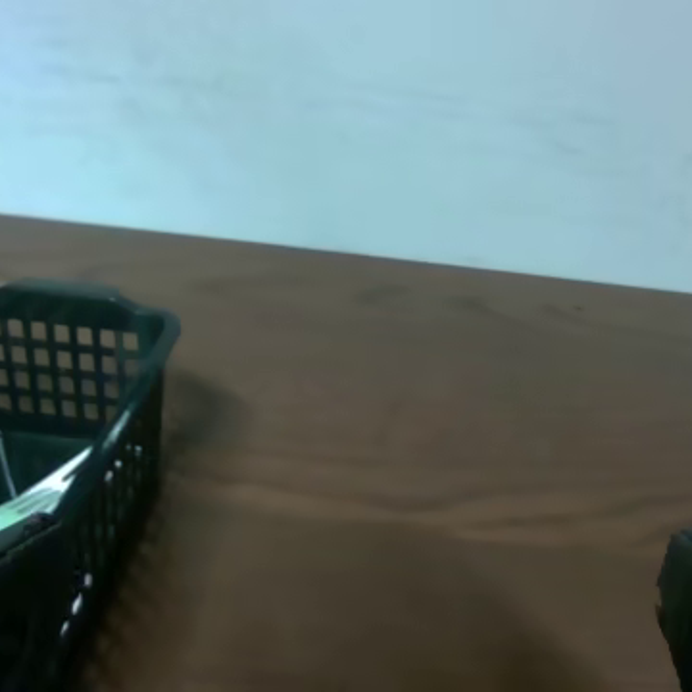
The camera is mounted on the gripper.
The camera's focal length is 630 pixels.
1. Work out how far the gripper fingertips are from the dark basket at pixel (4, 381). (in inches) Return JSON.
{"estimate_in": 12.0}
